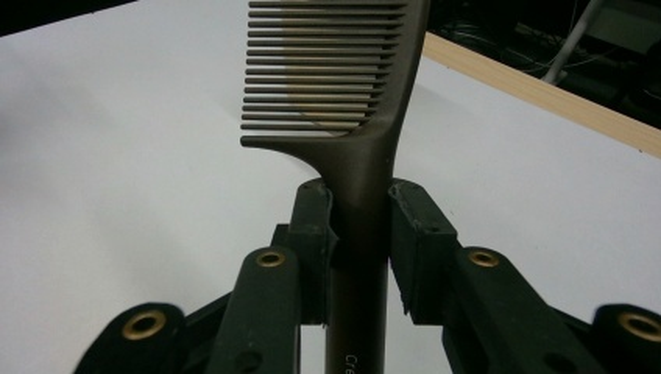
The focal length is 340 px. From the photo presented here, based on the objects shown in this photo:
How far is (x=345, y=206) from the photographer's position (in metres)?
0.082

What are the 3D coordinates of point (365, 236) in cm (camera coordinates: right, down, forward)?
(0.9, 1.2, 8.3)

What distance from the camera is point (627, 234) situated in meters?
0.253

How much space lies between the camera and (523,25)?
1668 millimetres

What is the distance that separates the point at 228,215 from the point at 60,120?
0.672 ft

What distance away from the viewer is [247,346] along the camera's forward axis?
0.156 feet

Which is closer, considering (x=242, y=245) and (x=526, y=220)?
(x=242, y=245)

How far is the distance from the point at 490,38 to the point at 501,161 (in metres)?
1.618

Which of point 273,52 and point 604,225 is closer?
point 273,52

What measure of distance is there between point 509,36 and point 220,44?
58.33 inches

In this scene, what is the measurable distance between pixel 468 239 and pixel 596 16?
1.480 m

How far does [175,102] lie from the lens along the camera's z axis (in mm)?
338

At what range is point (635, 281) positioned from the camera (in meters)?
0.229

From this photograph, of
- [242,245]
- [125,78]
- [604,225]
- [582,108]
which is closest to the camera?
[242,245]

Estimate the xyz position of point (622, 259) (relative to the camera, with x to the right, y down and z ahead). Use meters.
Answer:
(0.208, 0.052, 0.239)

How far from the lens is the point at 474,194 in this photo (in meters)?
0.273

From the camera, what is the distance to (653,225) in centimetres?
26.0

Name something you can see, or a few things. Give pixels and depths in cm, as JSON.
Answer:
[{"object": "comb", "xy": [354, 109], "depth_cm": 8.1}]
